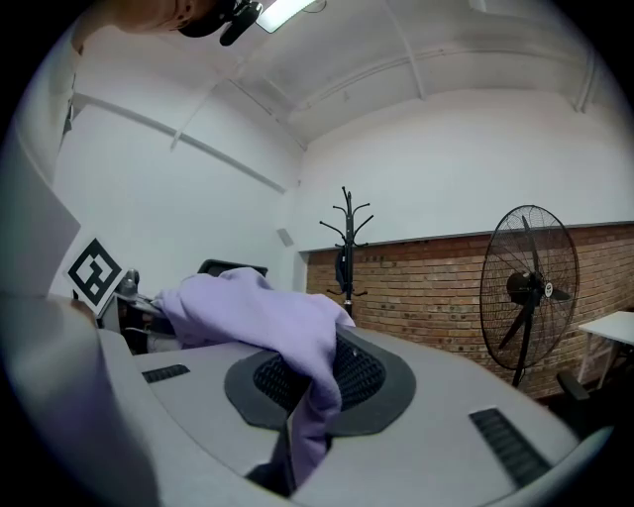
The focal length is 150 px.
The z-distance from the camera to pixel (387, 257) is 119.7 cm.
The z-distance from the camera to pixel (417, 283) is 101.6 cm.
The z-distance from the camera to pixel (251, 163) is 133.0 cm.
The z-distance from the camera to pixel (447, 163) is 85.2 cm.
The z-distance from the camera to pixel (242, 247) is 126.8 cm.
